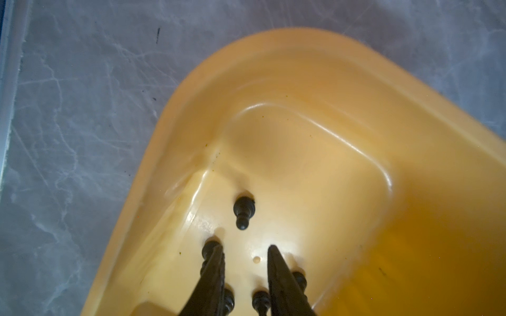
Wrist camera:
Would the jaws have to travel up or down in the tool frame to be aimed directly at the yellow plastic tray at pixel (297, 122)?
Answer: up
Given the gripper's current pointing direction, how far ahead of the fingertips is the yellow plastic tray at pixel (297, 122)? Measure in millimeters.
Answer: 56mm
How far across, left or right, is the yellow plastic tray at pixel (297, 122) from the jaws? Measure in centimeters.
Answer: 3.6cm to the right
